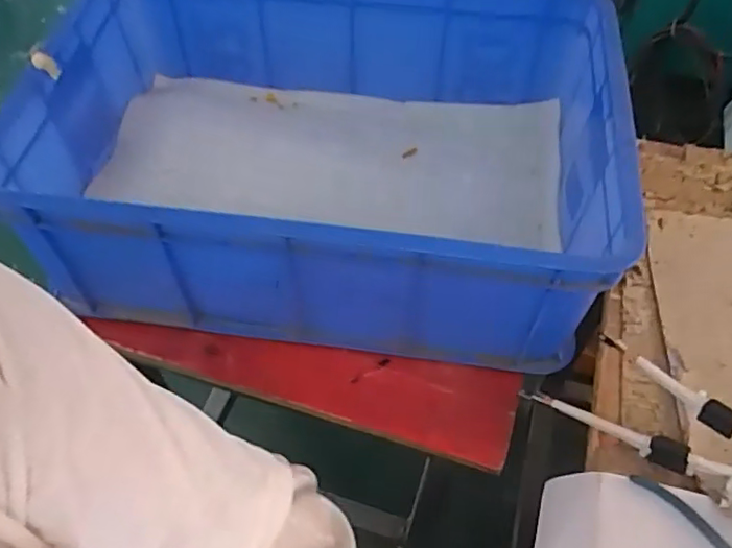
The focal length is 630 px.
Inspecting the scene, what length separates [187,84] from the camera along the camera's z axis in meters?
0.875

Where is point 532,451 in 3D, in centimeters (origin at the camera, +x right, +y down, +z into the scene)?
(33.6, 36.1, 125.7)

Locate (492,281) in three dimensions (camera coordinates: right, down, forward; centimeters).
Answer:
(11.2, 0.7, 56.0)

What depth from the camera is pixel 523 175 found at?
82.7 centimetres

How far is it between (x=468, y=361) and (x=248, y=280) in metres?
0.248

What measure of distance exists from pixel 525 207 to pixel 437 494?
2.424 feet

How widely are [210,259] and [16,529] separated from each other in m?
0.391

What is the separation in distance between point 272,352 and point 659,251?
44.7 cm

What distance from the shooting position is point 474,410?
2.123 feet

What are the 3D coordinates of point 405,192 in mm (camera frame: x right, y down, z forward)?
(50, -102, 805)

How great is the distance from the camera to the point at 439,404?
0.654 m

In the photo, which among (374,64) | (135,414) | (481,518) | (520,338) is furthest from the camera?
(481,518)

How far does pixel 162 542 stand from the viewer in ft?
0.810

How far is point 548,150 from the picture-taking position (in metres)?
0.833

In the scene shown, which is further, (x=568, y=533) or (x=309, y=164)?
(x=309, y=164)

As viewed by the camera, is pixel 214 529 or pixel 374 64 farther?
pixel 374 64

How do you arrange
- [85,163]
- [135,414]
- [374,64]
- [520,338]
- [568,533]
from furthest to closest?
[374,64] → [85,163] → [520,338] → [568,533] → [135,414]

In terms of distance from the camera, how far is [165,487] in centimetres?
24.3

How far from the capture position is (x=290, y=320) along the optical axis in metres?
0.676

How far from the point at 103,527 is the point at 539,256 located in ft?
1.274

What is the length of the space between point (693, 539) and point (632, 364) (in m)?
0.173

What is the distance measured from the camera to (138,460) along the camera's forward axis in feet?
0.779

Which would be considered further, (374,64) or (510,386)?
(374,64)
